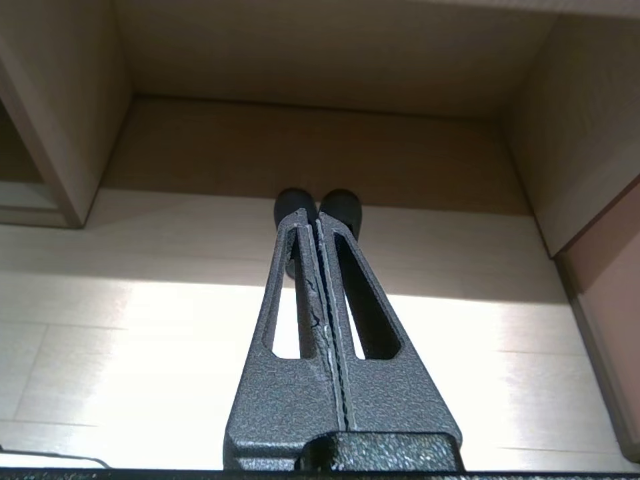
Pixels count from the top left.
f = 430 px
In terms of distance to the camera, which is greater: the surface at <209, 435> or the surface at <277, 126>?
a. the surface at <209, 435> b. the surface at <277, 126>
b.
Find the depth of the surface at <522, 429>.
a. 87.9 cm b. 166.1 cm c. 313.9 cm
a.
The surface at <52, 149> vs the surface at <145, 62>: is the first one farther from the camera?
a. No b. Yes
a.
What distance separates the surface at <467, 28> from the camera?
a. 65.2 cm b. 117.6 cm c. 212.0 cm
b.
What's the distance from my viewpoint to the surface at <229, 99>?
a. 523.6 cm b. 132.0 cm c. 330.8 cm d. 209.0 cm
b.
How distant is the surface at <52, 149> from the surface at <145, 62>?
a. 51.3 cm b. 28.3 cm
a.
